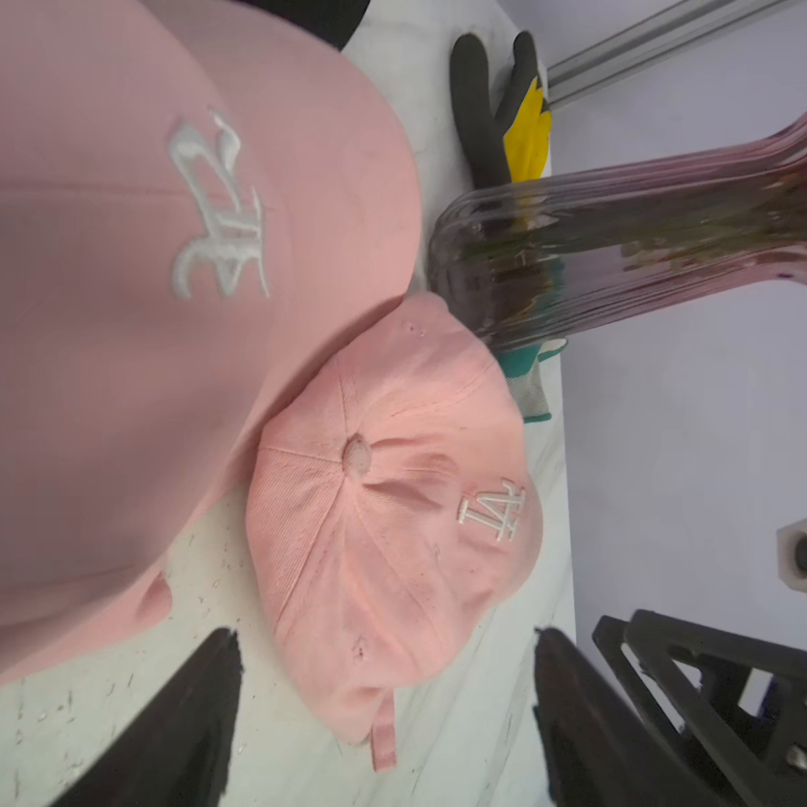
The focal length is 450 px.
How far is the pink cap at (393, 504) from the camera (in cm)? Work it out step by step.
Real size ≈ 14.8 cm
Opposite edges: (283, 660), (495, 362)
Size in the image = √((495 - 283)² + (660 - 362)²) = 366 px
Distance from the camera = focal length × real size / size in the image = 450 × 14.8 / 366 = 18.2 cm
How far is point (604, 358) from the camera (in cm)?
51.4
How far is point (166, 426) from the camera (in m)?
0.108
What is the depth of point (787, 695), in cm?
18.1
